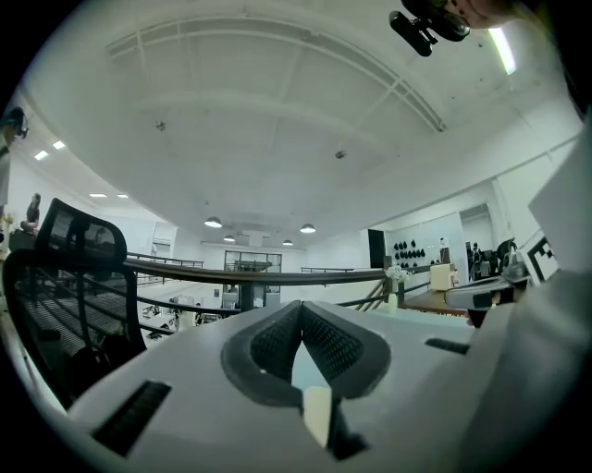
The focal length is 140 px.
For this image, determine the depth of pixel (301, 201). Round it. Approximately 462 centimetres
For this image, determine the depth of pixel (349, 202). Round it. Approximately 415 centimetres
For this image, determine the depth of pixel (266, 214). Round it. Approximately 533 centimetres
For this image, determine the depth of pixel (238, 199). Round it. Approximately 424 centimetres
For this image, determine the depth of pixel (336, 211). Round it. Approximately 477 centimetres
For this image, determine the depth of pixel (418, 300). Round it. Approximately 91 centimetres
